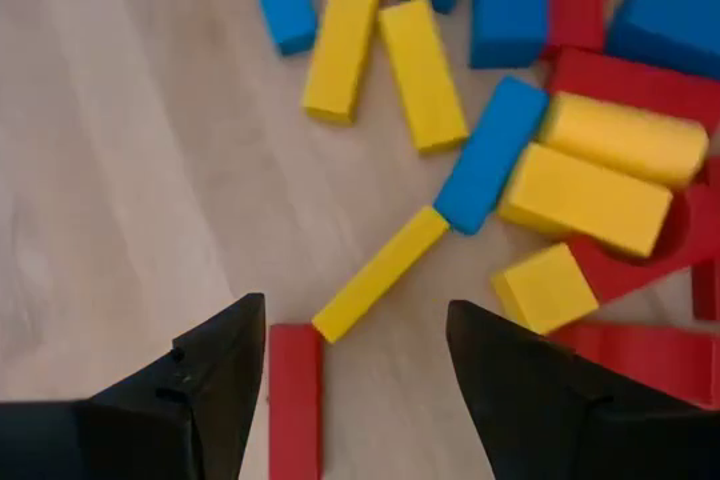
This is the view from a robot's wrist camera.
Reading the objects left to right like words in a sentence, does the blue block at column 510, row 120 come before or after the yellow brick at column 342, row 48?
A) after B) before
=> A) after
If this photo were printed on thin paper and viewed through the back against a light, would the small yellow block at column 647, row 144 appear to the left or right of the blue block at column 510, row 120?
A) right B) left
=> B) left
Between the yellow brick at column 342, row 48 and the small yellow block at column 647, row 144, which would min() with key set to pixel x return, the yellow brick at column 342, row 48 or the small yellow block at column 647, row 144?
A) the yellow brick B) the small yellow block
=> A) the yellow brick
